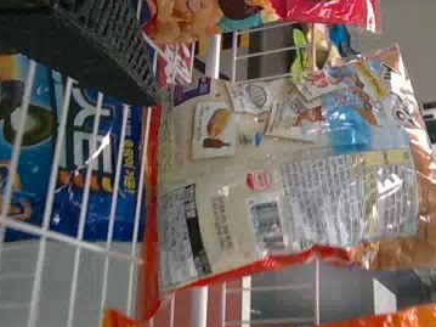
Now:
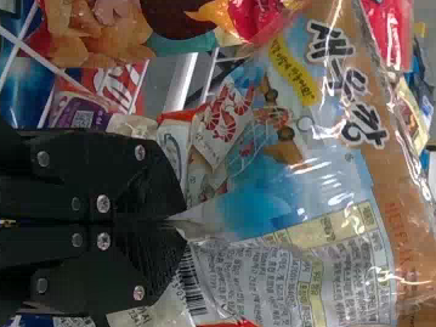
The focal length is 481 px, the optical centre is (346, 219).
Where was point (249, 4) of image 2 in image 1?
out of view
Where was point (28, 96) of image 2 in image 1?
hidden
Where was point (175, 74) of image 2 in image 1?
[211, 47]
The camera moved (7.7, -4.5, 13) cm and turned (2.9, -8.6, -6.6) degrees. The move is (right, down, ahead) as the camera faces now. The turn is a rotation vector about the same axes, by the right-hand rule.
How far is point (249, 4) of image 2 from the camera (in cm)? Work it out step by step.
In image 1: out of view, so can't triangulate
Depth ≈ 25.6 cm
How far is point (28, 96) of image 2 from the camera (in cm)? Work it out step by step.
In image 1: hidden, so can't triangulate
Depth ≈ 25.5 cm
